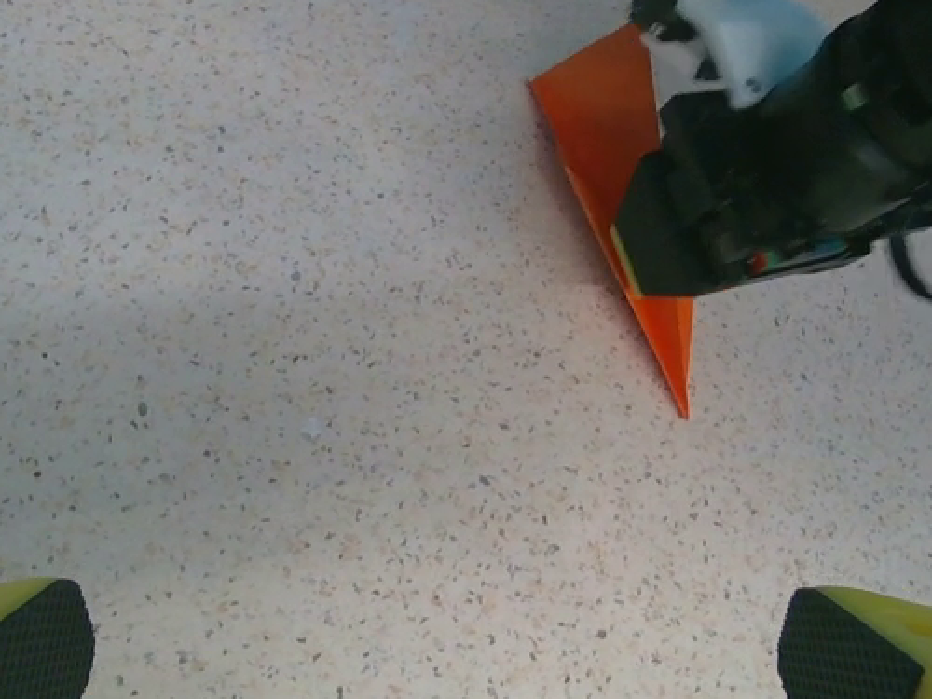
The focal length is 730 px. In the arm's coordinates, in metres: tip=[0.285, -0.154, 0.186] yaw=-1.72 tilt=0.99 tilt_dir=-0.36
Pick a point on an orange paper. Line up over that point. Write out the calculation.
Orange paper: pixel (597, 99)
Where the gripper would land: (278, 688)
Gap right in the picture ≈ 0.130 m
Gap up in the picture ≈ 0.276 m
Picture right, in the arm's axes = (cos(yaw), sin(yaw)) = (cos(-1.72), sin(-1.72)) = (-0.149, -0.989)
Picture up, in the arm's axes = (-sin(yaw), cos(yaw)) = (0.989, -0.149)
Move = gap right × picture right + gap up × picture up = 0.130 × (-0.149, -0.989) + 0.276 × (0.989, -0.149) = (0.254, -0.170) m
New position = tip + move = (0.285, -0.154) + (0.254, -0.170) = (0.539, -0.324) m
Length of the move = √(0.254² + (-0.170)²) = 0.306 m
Lined up to begin with (within 0.02 m)? 0.306 ≥ 0.02, so no
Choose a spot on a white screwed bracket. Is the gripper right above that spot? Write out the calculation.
White screwed bracket: pixel (757, 34)
Where the gripper would land: (278, 688)
Gap right in the picture ≈ 0.135 m
Gap up in the picture ≈ 0.211 m
Picture right, in the arm's axes = (cos(yaw), sin(yaw)) = (cos(-1.72), sin(-1.72)) = (-0.149, -0.989)
Picture up, in the arm's axes = (-sin(yaw), cos(yaw)) = (0.989, -0.149)
Move = gap right × picture right + gap up × picture up = 0.135 × (-0.149, -0.989) + 0.211 × (0.989, -0.149) = (0.189, -0.165) m
New position = tip + move = (0.285, -0.154) + (0.189, -0.165) = (0.474, -0.319) m
Length of the move = √(0.189² + (-0.165)²) = 0.251 m
Lined up (within 0.02 m)? 0.251 ≥ 0.02, so no
